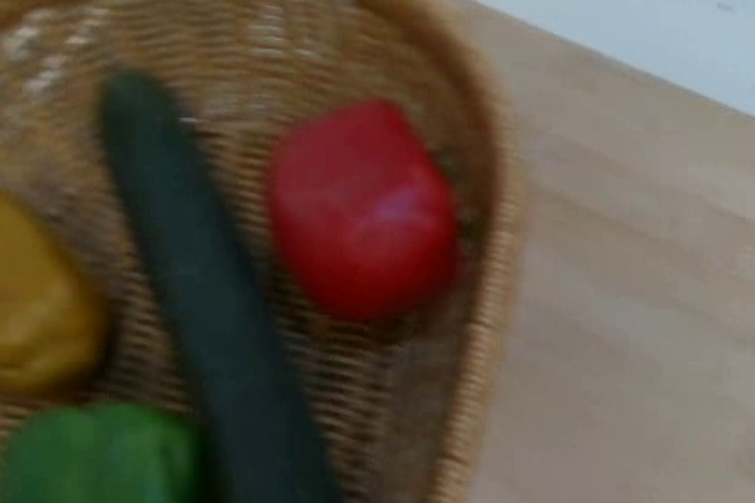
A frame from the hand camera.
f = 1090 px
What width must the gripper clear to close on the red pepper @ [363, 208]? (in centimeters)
6.3 cm

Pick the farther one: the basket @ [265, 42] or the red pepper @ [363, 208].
The basket

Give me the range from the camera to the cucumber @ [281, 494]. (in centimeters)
33.4 cm

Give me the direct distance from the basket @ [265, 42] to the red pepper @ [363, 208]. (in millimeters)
132 mm

